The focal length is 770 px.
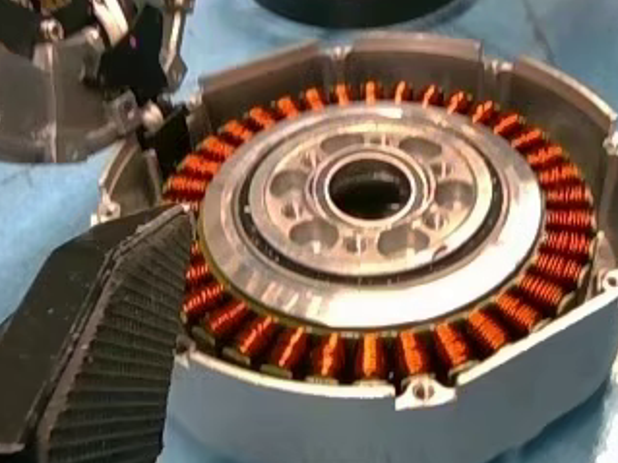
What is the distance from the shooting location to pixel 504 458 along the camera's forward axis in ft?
0.413

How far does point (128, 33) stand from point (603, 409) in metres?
0.108

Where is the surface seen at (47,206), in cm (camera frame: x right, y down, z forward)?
(-6.2, -0.6, 18.6)

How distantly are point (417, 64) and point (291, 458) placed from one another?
0.296 ft

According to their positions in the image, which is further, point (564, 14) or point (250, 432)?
point (564, 14)

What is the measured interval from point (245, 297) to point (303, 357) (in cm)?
1.5

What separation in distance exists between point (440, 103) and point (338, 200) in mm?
35

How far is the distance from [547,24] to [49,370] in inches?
8.31

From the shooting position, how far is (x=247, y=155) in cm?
14.6

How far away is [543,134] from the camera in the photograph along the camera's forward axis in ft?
0.475

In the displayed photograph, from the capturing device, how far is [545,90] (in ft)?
0.489

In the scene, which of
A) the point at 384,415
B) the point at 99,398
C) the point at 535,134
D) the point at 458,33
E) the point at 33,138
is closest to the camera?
the point at 99,398

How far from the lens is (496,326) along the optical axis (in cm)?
11.3

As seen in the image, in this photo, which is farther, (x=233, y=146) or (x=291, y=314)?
(x=233, y=146)

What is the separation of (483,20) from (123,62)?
0.464 ft

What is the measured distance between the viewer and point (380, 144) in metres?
0.144

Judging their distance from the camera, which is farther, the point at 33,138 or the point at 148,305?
the point at 33,138

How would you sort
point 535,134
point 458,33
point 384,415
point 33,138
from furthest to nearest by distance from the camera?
point 458,33 > point 535,134 > point 33,138 > point 384,415

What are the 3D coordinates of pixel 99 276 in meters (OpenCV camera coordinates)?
(-0.021, 0.004, 0.078)

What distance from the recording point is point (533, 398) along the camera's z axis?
0.108m

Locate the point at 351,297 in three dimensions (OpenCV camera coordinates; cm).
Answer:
(0.7, 1.0, 11.8)

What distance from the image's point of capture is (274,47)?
23.8cm

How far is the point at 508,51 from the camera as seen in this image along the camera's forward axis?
0.224 metres
